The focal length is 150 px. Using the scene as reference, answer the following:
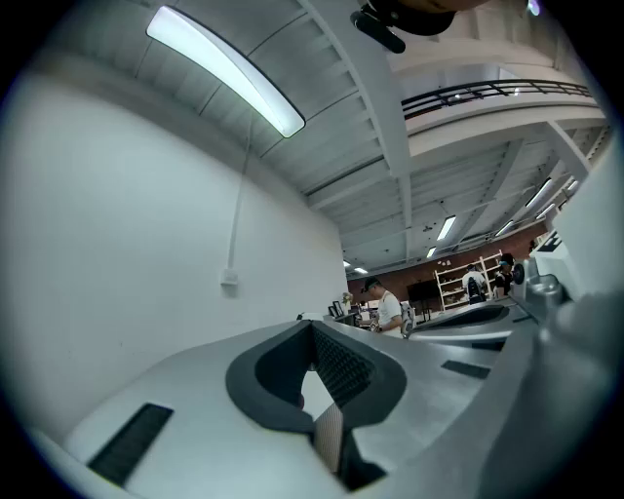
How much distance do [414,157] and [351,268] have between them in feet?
10.24

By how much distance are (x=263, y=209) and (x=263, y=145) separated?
62.9 cm

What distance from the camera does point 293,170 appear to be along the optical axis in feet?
4.88

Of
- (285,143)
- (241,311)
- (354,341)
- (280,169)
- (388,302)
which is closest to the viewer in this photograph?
(354,341)

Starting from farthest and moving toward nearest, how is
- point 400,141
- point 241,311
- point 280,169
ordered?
point 280,169
point 400,141
point 241,311

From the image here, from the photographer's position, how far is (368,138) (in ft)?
3.84

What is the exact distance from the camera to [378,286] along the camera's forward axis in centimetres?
171.7

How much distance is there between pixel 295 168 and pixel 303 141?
317 millimetres

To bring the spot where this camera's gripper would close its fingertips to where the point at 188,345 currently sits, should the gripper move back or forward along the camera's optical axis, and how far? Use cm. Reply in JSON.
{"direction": "forward", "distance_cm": 37.7}

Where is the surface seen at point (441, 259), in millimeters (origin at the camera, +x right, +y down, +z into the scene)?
(4087, 299, 3755)

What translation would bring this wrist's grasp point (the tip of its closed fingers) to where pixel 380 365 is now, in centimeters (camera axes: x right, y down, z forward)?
(2.1, -0.5, -6.2)

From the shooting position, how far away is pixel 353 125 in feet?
3.44

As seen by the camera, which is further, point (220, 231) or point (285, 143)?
point (285, 143)

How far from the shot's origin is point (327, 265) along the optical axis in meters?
1.85

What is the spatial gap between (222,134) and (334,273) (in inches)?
77.93

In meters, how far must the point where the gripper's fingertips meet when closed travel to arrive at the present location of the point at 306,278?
1.32

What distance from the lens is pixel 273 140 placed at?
44.65 inches

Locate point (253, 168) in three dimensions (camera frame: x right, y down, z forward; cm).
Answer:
(-51.7, -73.2, 116.1)

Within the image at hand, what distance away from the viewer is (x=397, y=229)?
2.73 m

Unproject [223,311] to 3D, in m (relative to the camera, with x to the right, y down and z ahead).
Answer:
(-0.469, 0.329, 0.691)

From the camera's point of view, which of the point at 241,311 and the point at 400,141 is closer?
the point at 241,311

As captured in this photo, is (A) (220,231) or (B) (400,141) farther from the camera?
(B) (400,141)

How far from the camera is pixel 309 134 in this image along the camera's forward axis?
1.12 metres

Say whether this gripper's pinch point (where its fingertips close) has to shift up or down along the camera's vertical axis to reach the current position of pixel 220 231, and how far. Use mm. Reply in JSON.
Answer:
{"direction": "up", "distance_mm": 166}

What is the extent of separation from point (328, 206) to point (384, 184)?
856 millimetres

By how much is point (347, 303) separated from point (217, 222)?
176.6 centimetres

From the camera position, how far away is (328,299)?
164.2 centimetres
